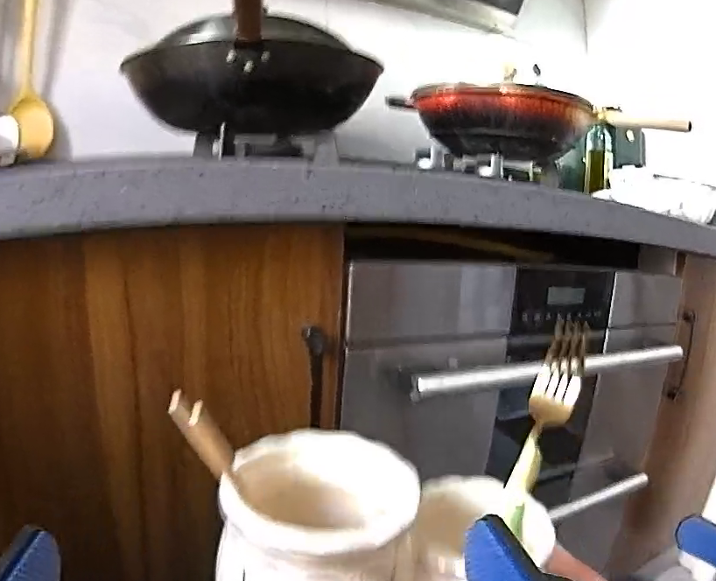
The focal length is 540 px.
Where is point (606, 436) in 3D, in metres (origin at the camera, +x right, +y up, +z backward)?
(0.378, -0.198, -0.725)

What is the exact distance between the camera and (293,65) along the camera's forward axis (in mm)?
594

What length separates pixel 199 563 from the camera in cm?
46.1

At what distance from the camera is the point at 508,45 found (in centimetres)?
122.4

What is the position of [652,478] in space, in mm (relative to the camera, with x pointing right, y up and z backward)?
(559, -312, -847)

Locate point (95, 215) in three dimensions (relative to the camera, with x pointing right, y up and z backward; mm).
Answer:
(-179, 57, -342)

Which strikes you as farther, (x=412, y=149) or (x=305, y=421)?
(x=412, y=149)

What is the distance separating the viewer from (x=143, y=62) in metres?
0.592

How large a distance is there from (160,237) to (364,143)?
0.767m

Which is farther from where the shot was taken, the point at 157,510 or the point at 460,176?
the point at 460,176

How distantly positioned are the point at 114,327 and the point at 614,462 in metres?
0.744

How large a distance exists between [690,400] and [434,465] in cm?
60.7

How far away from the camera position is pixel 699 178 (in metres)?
1.088

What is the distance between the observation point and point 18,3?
0.705 metres

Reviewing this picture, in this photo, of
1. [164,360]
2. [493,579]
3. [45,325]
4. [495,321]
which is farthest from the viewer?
[495,321]

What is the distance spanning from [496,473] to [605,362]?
19.4cm

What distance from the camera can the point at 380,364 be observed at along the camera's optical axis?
51.0cm

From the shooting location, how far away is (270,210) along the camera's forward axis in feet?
1.322

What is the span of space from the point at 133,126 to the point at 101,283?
0.606 m

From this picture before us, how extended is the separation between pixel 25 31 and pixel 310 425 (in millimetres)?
794

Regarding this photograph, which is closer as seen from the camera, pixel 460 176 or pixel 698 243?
pixel 460 176

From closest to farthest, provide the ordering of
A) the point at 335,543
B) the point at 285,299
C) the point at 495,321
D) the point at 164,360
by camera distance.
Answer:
the point at 335,543
the point at 164,360
the point at 285,299
the point at 495,321

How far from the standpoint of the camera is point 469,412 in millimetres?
580
